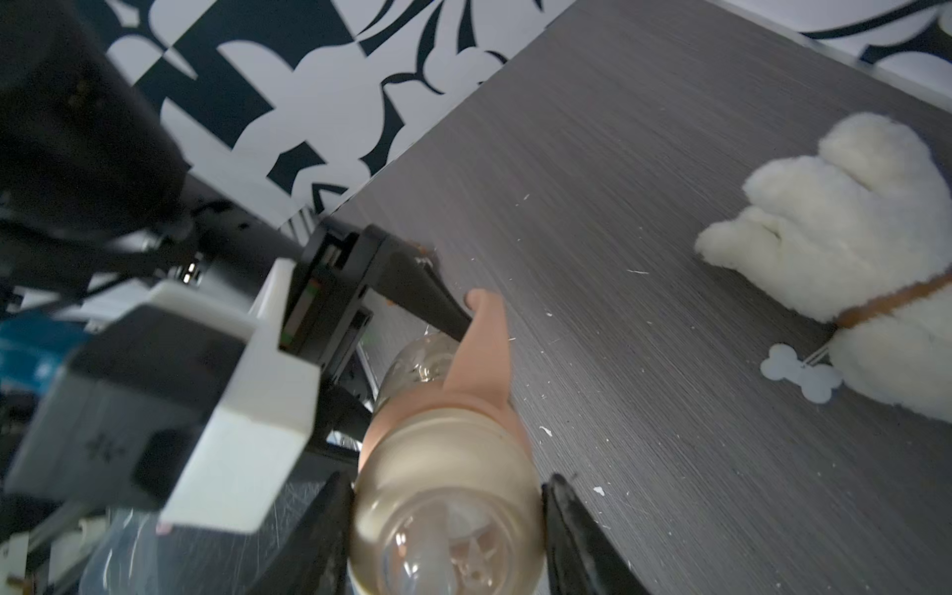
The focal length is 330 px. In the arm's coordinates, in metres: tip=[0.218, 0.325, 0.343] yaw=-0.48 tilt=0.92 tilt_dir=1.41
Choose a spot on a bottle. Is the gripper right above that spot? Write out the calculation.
Bottle: pixel (447, 494)
Spot straight below the gripper: (460, 490)
Gap right in the image ≈ 0.001 m
Gap up in the image ≈ 0.000 m
Image right, in the arm's axes = (cos(yaw), sin(yaw)) = (cos(-0.48), sin(-0.48)) = (0.887, -0.462)
Image up, in the arm's axes = (-sin(yaw), cos(yaw)) = (0.462, 0.887)
Move = gap right · image right + gap up · image up = 0.001 · (0.887, -0.462) + 0.000 · (0.462, 0.887) = (0.001, 0.000) m
New position = tip + move = (0.218, 0.325) + (0.001, 0.000) = (0.219, 0.325) m
Distance to move = √(0.001² + 0.000²) = 0.001 m
Lined up (within 0.02 m)? 0.001 < 0.02, so yes
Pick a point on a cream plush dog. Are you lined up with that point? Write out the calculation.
Cream plush dog: pixel (841, 234)
Spot straight below the gripper: (460, 490)
Gap right in the image ≈ 0.233 m
Gap up in the image ≈ 0.161 m
Image right, in the arm's axes = (cos(yaw), sin(yaw)) = (cos(-0.48), sin(-0.48)) = (0.887, -0.462)
Image up, in the arm's axes = (-sin(yaw), cos(yaw)) = (0.462, 0.887)
Move = gap right · image right + gap up · image up = 0.233 · (0.887, -0.462) + 0.161 · (0.462, 0.887) = (0.281, 0.035) m
New position = tip + move = (0.218, 0.325) + (0.281, 0.035) = (0.499, 0.360) m
Distance to move = √(0.281² + 0.035²) = 0.283 m
Lined up (within 0.02 m)? 0.283 ≥ 0.02, so no
